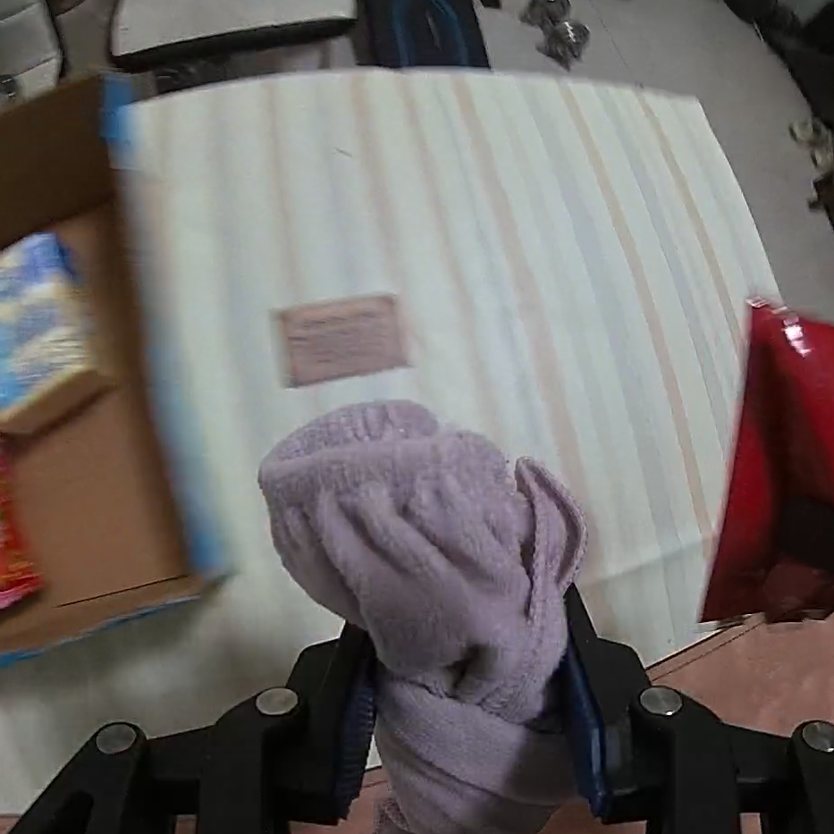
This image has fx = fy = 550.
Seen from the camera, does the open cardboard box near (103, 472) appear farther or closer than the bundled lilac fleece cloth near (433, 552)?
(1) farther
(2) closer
1
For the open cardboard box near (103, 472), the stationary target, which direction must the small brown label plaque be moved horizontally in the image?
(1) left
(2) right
1
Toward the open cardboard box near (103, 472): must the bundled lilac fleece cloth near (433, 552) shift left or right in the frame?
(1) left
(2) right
1
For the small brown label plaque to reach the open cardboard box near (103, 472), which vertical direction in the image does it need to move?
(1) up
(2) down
2
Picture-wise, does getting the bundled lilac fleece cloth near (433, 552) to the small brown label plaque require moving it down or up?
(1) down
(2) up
2
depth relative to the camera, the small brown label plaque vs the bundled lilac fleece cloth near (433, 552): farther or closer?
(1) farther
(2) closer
1
